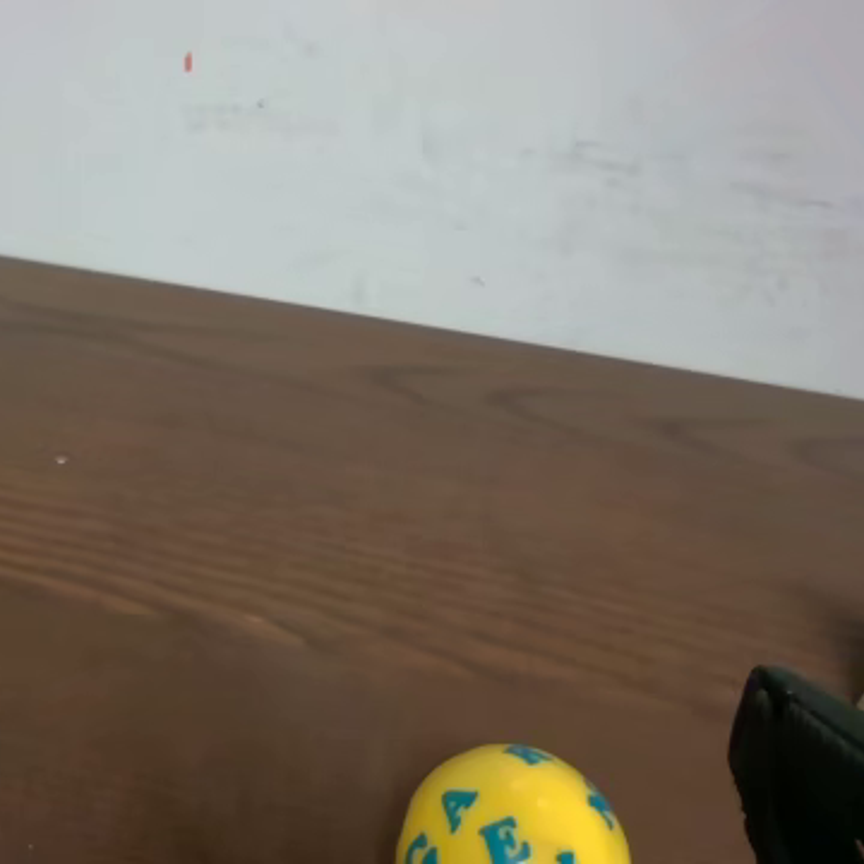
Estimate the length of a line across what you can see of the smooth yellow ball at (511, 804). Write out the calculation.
Real size ≈ 5.3 cm
Endpoints: (411, 804), (606, 804)
Apparent size = 606 - 411 = 195 px
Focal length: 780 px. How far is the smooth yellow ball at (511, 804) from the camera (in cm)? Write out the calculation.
Distance = focal length × real size / apparent size = 780 × 5.3 / 195 = 21.2 cm
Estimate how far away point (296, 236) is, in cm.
58.9
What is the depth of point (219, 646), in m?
0.319
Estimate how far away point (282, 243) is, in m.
0.592
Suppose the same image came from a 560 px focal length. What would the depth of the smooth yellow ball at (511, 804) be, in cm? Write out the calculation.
Distance = focal length × real size / apparent size = 560 × 5.3 / 195 = 15.2 cm
